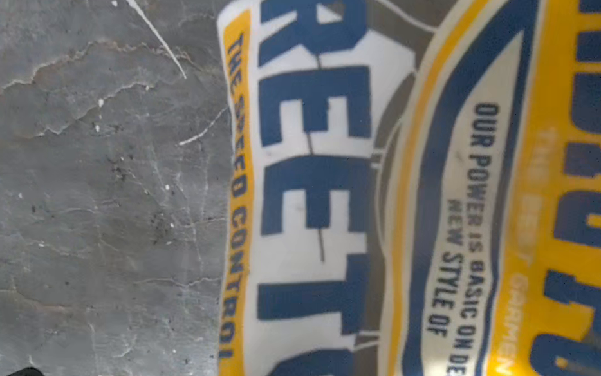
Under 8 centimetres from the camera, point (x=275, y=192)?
No

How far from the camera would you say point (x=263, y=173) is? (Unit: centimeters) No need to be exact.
Approx. 11 centimetres

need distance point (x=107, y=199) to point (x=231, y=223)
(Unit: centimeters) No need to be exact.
Approx. 10 centimetres

